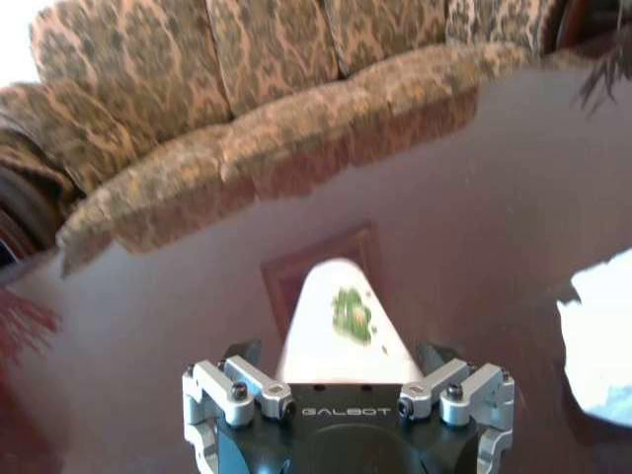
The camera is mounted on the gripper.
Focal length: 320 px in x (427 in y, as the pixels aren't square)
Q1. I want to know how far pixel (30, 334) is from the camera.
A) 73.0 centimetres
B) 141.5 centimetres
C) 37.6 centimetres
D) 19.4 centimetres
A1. C) 37.6 centimetres

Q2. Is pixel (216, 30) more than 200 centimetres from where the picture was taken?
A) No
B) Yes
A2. A) No

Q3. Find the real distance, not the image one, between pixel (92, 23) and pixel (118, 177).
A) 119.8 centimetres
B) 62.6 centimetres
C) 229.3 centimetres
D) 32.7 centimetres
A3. B) 62.6 centimetres

